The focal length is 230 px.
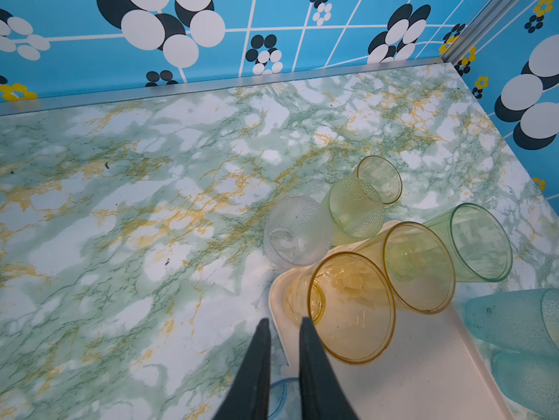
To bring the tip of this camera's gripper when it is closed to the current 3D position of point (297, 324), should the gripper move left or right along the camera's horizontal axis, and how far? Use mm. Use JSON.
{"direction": "right", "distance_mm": 23}

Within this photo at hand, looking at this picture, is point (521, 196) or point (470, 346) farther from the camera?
point (521, 196)

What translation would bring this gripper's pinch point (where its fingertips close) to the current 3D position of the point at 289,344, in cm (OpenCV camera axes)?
(1.3, 11.9, 21.8)

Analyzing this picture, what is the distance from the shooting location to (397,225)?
24.5 cm

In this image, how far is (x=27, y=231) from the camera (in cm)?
28.5

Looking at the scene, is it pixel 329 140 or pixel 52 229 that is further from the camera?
pixel 329 140

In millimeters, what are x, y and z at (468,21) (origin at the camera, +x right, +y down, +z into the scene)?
(501, -466, 593)

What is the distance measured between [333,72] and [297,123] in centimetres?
17.8

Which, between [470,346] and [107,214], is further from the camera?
[470,346]

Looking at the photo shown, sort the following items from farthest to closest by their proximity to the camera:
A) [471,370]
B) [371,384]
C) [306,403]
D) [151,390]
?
[471,370], [371,384], [151,390], [306,403]

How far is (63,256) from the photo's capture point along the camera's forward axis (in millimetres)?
287

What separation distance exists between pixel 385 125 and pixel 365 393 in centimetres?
44.7

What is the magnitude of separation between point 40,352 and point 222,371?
0.192 metres

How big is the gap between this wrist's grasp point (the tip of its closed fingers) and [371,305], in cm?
17.2

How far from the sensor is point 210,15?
0.348 meters

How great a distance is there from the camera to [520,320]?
0.313m

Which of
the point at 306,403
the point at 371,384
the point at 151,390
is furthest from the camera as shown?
the point at 371,384

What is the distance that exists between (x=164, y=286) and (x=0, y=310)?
6.25 inches

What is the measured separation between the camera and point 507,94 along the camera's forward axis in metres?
0.600

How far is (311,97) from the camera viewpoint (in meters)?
0.469

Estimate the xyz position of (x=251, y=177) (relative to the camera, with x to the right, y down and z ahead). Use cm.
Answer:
(-4.4, -5.0, 38.1)

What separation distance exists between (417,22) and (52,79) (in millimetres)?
723

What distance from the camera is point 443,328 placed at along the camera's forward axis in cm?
37.8

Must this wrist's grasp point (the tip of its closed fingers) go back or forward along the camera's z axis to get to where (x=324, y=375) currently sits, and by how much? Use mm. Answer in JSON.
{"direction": "back", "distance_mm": 30}

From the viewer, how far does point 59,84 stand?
34.8cm

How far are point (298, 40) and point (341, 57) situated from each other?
0.137 m

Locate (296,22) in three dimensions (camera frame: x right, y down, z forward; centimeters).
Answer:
(3.1, -32.1, 41.4)
